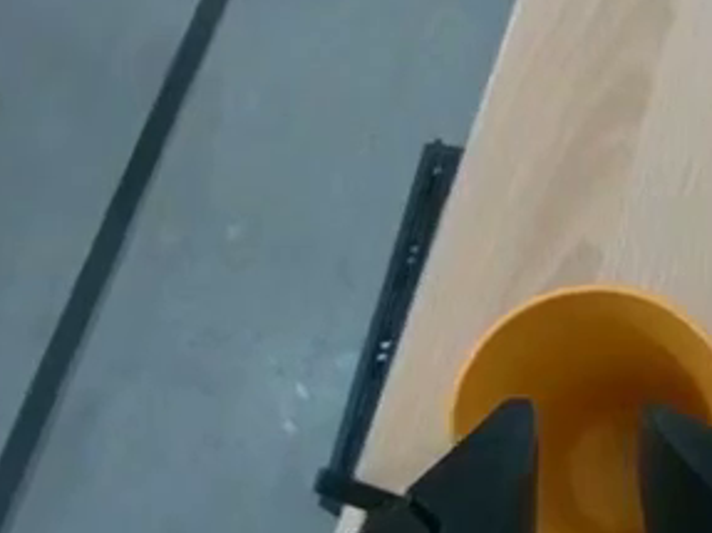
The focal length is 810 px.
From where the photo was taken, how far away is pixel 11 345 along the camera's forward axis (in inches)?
69.33

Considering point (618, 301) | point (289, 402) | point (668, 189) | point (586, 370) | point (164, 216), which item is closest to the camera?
point (618, 301)

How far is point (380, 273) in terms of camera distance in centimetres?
146.4

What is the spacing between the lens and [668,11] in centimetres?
38.7

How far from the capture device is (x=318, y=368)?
1.454 meters

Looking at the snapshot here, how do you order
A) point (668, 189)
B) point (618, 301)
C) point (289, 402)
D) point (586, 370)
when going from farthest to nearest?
point (289, 402) → point (668, 189) → point (586, 370) → point (618, 301)

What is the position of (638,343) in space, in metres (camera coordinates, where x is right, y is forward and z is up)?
(0.094, 0.254, -0.025)

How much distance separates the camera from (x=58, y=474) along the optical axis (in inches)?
63.34

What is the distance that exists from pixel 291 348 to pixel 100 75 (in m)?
0.835

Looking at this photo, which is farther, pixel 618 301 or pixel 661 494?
pixel 618 301

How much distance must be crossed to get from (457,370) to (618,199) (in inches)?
4.34

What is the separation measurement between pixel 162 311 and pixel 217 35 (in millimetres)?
615

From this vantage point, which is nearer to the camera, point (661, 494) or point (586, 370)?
point (661, 494)

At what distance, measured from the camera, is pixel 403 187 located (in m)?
1.505

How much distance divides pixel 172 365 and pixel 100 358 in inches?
6.48

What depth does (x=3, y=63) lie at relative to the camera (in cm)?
206.0

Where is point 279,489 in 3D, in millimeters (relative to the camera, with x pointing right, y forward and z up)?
(-124, 1409, -382)

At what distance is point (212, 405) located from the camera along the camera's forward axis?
4.986 ft

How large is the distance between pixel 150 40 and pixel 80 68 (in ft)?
0.582

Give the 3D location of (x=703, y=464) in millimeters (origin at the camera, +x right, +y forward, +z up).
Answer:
(35, 77, -20)

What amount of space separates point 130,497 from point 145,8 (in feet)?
3.528

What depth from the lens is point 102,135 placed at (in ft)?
6.102

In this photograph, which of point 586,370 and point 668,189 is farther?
point 668,189
